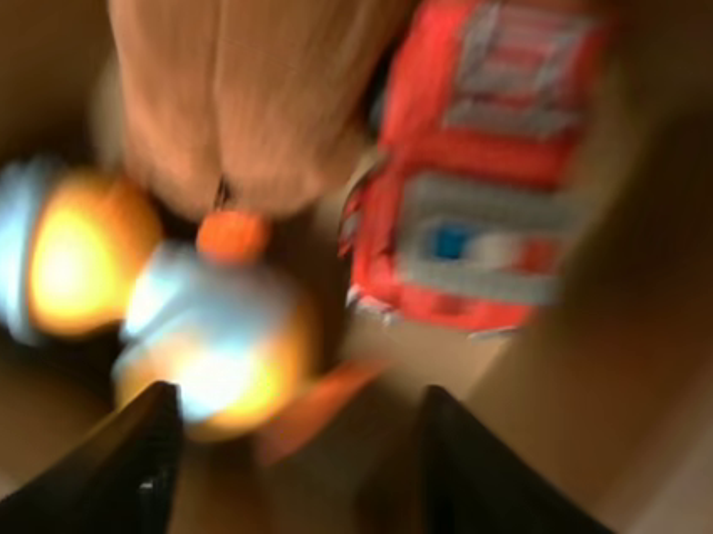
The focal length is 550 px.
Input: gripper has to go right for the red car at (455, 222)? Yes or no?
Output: Yes
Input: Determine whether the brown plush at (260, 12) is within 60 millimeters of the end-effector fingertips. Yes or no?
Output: No
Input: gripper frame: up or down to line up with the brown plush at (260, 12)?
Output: Up
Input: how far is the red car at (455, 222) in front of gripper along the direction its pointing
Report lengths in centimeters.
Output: Approximately 5.7 centimeters
